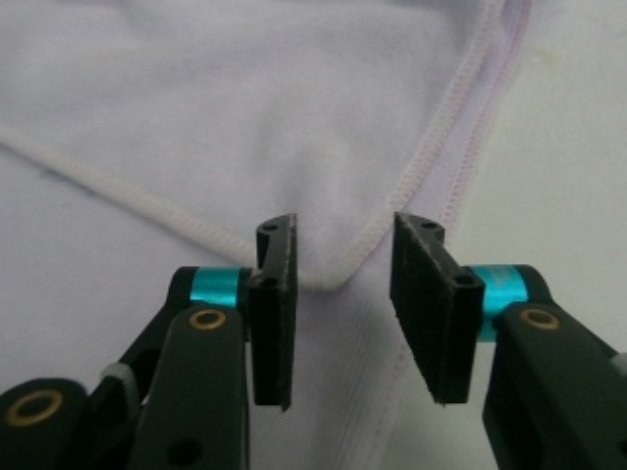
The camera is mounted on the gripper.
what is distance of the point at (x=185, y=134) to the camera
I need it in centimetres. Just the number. 16.0
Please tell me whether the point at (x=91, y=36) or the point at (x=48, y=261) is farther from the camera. point at (x=91, y=36)
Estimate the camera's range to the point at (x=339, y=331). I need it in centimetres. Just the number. 11.9
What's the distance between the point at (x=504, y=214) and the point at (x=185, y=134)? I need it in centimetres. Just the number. 11.6
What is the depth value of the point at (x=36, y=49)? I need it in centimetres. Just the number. 18.4
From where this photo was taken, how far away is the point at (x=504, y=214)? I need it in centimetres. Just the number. 13.6
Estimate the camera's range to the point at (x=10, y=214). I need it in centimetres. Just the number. 14.4
